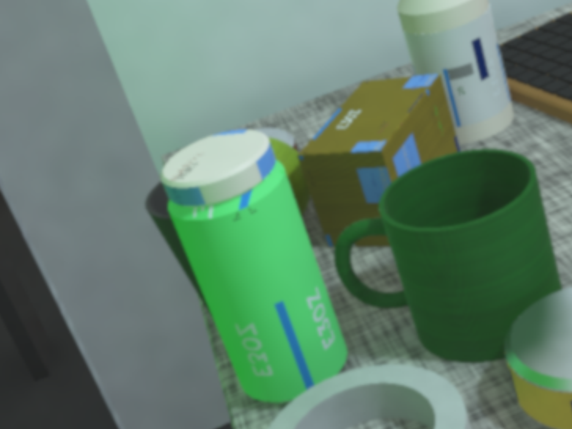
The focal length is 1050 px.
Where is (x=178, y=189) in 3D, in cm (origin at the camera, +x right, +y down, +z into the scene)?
(-5.5, -1.3, 53.7)

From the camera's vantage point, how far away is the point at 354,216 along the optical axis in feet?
2.331

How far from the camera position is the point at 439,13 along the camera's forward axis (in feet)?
2.512

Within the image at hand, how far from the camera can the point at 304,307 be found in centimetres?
56.9

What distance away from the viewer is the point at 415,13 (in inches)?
30.49

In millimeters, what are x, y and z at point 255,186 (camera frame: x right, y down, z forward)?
(-16, -15, 538)

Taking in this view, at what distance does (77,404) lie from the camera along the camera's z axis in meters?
2.228

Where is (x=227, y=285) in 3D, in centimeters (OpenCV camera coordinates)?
(-3.1, 3.7, 55.5)

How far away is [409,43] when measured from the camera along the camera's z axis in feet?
2.621

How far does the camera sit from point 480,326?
1.835 feet

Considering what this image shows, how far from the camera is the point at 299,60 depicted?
101.7 cm

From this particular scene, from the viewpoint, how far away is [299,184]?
0.750 meters
